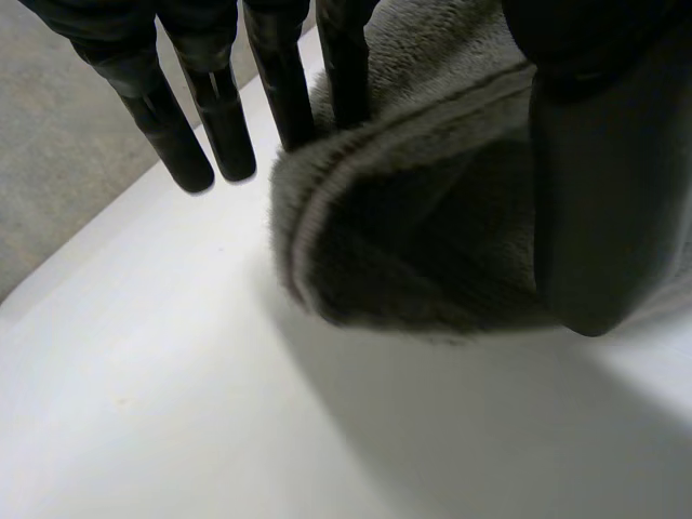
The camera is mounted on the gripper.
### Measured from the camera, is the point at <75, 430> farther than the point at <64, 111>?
no

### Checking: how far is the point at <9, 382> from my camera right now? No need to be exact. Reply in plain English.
The image puts the point at <9, 382> at a depth of 371 mm.

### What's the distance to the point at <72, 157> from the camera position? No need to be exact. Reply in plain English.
The point at <72, 157> appears at a camera distance of 563 mm.

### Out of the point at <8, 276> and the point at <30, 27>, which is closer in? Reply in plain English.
The nearer to the camera, of the point at <8, 276> and the point at <30, 27>, is the point at <30, 27>.

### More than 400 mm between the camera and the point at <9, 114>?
yes

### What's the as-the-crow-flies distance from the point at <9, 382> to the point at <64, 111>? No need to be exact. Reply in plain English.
A straight line from the point at <9, 382> to the point at <64, 111> would be 350 mm long.

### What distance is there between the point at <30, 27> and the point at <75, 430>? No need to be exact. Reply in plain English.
A string stretched from the point at <30, 27> to the point at <75, 430> would measure 491 mm.

